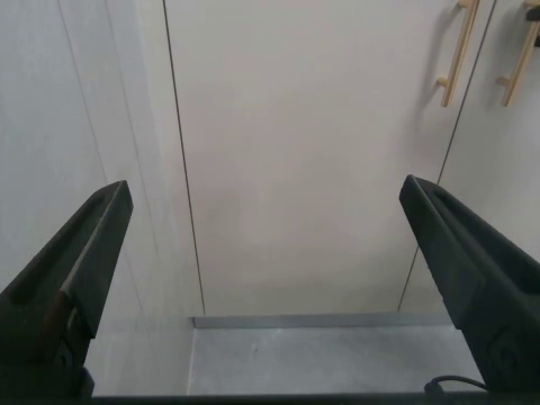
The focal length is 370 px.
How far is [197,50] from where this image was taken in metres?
0.447

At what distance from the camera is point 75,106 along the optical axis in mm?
242

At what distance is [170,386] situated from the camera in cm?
54.6

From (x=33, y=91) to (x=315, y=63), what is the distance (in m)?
0.354

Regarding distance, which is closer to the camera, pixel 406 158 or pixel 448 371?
pixel 406 158

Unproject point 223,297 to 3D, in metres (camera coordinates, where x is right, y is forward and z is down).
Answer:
(-0.090, 0.693, 0.181)

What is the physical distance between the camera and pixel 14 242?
0.586 ft

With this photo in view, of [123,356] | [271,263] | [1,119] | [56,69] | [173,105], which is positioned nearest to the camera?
[1,119]

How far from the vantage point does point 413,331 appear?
0.848 meters

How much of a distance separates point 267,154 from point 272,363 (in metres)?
0.464

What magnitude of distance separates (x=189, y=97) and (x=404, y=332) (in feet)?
2.288

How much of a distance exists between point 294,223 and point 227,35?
308 millimetres

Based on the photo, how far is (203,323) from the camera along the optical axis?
781 mm

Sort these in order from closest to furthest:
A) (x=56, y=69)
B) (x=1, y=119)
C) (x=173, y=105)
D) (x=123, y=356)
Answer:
(x=1, y=119)
(x=56, y=69)
(x=123, y=356)
(x=173, y=105)

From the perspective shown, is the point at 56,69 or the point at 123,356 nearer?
the point at 56,69

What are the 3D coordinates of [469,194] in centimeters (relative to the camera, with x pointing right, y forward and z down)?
(32.5, 62.3, -1.4)

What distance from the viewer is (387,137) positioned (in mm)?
545

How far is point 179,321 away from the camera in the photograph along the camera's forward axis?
0.619m

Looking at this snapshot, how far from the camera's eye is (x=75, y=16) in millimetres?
239

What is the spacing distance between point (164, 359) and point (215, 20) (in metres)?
0.456

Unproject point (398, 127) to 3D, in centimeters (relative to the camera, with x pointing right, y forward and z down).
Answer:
(18.2, 53.8, -10.7)

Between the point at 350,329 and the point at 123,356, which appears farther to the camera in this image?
the point at 350,329

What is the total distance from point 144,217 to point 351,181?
0.321 m
